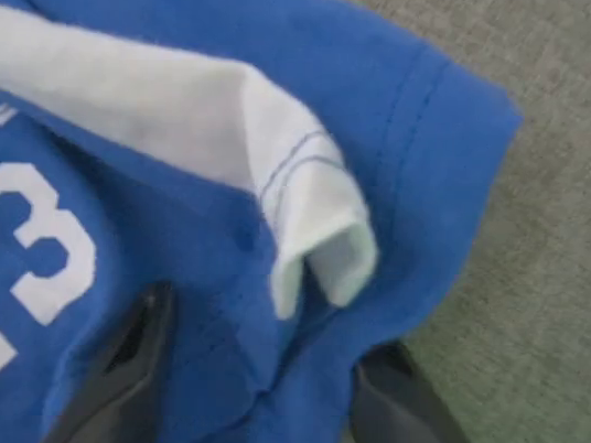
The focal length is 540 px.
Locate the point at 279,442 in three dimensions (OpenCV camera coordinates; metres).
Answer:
(-0.003, 0.040, 0.098)

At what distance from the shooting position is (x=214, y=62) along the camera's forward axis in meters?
0.09

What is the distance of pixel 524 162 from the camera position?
0.393ft

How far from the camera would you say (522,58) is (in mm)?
125

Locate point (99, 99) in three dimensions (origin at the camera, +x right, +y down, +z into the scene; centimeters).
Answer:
(-3.4, -2.1, 9.4)

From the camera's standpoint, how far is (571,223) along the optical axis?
4.63 inches

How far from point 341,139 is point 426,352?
4.7cm

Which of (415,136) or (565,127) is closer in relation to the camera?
(415,136)

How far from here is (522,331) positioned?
113 mm

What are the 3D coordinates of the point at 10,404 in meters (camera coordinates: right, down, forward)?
(-0.052, 0.033, 0.095)

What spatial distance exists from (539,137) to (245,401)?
8.3cm

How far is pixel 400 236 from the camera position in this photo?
0.316 feet

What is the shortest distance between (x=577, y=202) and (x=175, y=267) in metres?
0.08

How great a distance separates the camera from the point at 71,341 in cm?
9.7

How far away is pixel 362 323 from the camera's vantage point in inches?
3.68

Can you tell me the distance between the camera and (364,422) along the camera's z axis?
0.277 feet

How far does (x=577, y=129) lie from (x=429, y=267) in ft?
0.18

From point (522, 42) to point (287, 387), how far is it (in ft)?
0.30

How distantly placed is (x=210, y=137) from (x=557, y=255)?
0.246 feet

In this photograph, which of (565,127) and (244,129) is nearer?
(244,129)
